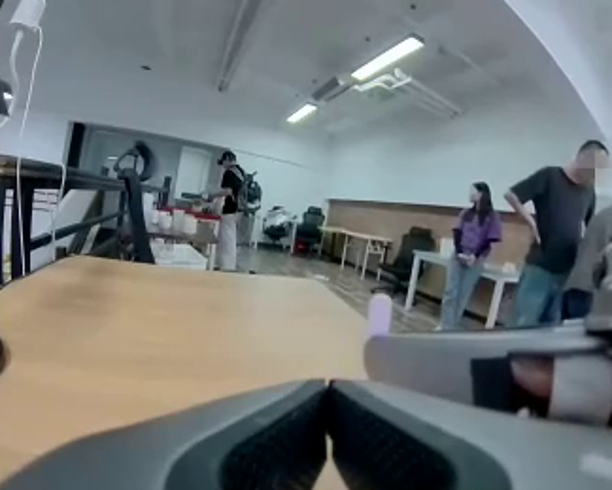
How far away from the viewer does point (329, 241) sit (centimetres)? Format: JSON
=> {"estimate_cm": 568.6}
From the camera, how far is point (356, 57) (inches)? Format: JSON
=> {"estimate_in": 140.4}
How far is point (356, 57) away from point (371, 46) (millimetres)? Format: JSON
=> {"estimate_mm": 367}
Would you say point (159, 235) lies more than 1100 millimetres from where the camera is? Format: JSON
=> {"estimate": true}
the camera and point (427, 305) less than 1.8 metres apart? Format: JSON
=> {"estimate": false}
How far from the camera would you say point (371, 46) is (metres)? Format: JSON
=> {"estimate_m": 3.234}
